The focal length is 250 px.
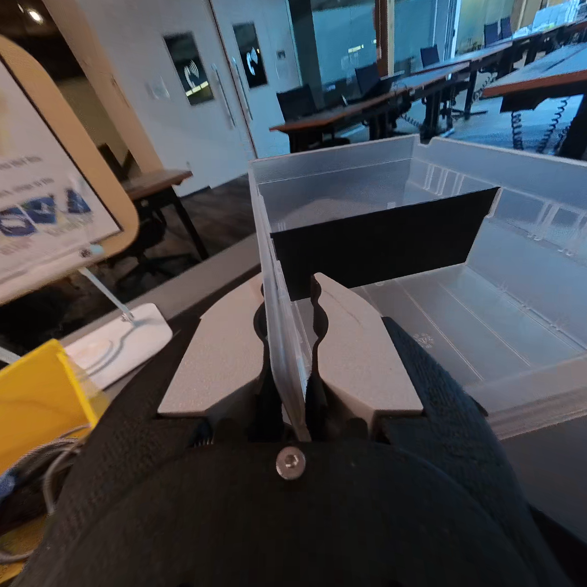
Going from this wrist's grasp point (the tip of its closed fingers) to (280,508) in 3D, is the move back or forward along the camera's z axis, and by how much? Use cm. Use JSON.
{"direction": "back", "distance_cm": 10.0}

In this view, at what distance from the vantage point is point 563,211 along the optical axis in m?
0.164

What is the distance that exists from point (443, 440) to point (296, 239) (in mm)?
160

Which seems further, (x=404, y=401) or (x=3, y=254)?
(x=3, y=254)

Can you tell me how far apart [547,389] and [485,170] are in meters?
0.191

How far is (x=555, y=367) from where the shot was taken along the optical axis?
0.120 m

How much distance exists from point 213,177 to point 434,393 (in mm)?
5022

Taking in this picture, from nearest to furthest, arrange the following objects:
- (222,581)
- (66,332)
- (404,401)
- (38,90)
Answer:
(222,581) < (404,401) < (38,90) < (66,332)

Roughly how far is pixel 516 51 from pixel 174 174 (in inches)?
200.26

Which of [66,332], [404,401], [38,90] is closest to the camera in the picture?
[404,401]

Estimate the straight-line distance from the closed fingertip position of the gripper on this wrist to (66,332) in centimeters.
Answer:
225.3

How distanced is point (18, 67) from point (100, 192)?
0.129m

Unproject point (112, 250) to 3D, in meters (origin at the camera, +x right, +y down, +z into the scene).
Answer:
(-0.239, -0.056, 0.324)

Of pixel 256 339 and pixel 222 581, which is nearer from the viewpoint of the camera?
pixel 222 581

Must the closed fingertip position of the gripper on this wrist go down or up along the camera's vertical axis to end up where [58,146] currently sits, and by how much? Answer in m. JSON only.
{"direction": "up", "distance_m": 0.159}

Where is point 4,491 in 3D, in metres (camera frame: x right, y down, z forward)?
(-0.249, 0.171, 0.213)

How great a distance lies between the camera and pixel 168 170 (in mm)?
1771

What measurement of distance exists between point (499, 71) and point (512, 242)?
216.64 inches

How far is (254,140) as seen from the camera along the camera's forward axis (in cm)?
457.6

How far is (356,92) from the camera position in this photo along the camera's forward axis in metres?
4.615

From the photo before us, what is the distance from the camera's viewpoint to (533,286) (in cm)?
19.0

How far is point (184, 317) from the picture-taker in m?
0.427

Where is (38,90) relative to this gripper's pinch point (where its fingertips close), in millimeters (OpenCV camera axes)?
(-276, -210, 124)

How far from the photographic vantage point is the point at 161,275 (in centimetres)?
205.9

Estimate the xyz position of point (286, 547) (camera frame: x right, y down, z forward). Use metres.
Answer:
(-0.001, 0.041, 0.039)

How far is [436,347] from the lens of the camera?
188 mm

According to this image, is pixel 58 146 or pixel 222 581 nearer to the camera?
pixel 222 581
